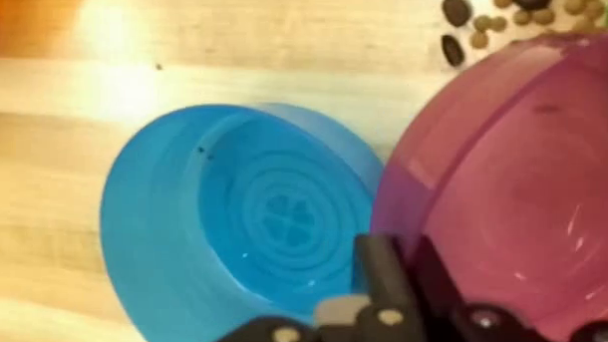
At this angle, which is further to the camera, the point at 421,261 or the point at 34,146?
the point at 34,146

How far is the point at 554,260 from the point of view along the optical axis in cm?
20.8

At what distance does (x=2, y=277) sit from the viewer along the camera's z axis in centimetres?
38.1

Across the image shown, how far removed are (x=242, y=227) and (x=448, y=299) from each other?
17.3cm

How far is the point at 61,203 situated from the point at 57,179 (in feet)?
0.04

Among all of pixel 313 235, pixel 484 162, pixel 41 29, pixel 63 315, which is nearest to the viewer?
pixel 484 162

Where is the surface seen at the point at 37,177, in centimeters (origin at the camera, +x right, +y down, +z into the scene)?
(-12.8, 0.3, 34.5)

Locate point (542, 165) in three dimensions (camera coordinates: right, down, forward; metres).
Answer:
(0.063, -0.001, 0.199)

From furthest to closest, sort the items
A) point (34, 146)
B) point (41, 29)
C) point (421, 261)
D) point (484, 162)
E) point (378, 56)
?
point (34, 146)
point (41, 29)
point (378, 56)
point (484, 162)
point (421, 261)

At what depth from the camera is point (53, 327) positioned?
37.8 cm

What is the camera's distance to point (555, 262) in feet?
0.68

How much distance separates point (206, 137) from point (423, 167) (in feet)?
0.43

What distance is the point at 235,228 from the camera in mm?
304

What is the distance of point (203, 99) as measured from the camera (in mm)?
292

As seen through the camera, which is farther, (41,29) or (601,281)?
(41,29)

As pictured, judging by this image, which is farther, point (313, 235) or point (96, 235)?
point (96, 235)

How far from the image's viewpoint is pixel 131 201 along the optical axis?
28.7 centimetres

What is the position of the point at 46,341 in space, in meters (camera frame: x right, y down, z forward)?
(-0.139, 0.092, 0.385)

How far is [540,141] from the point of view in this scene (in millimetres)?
196

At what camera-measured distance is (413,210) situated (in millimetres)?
160

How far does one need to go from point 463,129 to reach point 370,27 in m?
0.10

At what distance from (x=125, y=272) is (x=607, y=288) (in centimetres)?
18.0

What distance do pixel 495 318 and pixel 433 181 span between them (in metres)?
0.04
